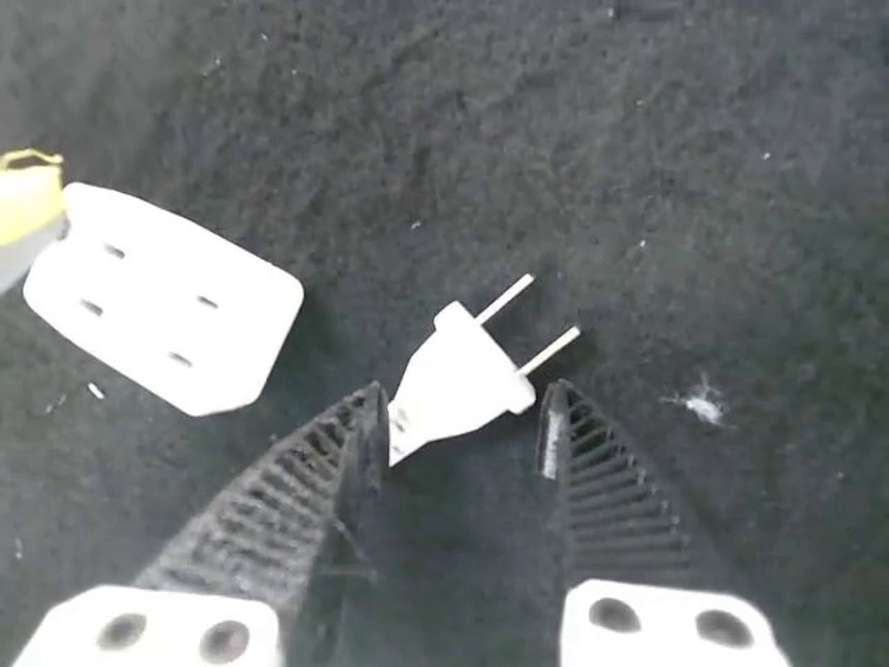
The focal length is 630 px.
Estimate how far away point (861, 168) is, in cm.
10.7
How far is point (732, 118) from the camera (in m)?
0.110
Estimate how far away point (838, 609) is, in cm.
11.8
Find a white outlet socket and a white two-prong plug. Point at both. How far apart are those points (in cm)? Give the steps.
White outlet socket: pixel (159, 299), depth: about 11.8 cm
White two-prong plug: pixel (457, 378), depth: about 11.6 cm
Gap across the image: about 5.8 cm
Depth gap = 11.8 - 11.6 = 0.2 cm
Total distance = sqrt(gap across the image^2 + depth gap^2) = sqrt(5.8^2 + 0.2^2) = 5.8 cm
